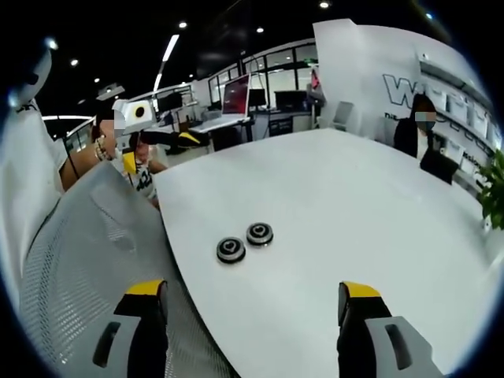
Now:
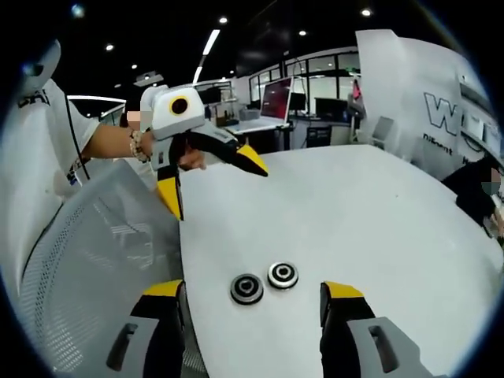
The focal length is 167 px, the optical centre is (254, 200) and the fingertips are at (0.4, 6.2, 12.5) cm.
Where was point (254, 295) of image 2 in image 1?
[237, 252]
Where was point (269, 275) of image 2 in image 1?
[247, 234]
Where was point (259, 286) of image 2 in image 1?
[241, 245]
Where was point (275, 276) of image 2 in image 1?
[252, 234]
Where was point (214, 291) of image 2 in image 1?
[202, 256]
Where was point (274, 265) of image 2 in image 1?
[250, 226]
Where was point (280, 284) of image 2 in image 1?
[258, 240]
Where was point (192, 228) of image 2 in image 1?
[173, 213]
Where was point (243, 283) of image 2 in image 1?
[227, 244]
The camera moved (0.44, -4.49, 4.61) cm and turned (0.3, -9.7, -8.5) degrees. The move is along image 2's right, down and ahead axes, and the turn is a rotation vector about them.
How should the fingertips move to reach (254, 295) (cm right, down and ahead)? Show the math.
Match in image 1: (237, 252)
Lens distortion: too large to triangulate
Depth ≈ 18.3 cm
Right of the camera ≈ 0.1 cm
Down from the camera ≈ 11.7 cm
Offset = (right, down, depth) - fingertips = (0.1, 11.7, 18.3) - (0.4, 6.2, 12.5) = (-0.3, 5.5, 5.8) cm
If I closed now, would that point be between the fingertips? no
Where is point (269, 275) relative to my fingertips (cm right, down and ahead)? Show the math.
Match in image 1: (247, 234)
Lens distortion: too large to triangulate
Depth ≈ 20.9 cm
Right of the camera ≈ 2.1 cm
Down from the camera ≈ 10.1 cm
Offset = (right, down, depth) - fingertips = (2.1, 10.1, 20.9) - (0.4, 6.2, 12.5) = (1.7, 3.9, 8.4) cm
If I closed now, would that point be between the fingertips? no
